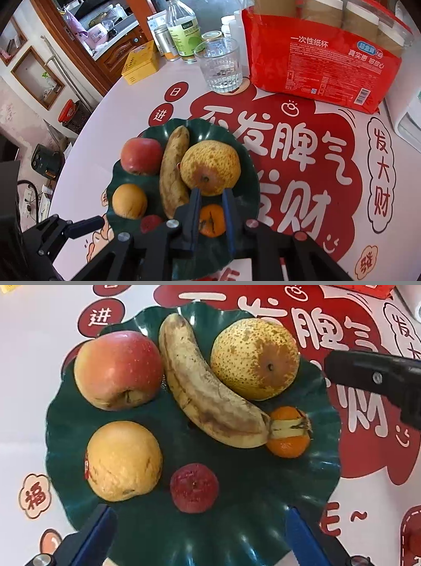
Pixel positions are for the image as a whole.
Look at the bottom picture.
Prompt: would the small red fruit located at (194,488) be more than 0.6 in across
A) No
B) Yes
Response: B

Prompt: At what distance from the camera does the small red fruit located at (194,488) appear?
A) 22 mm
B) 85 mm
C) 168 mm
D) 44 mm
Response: C

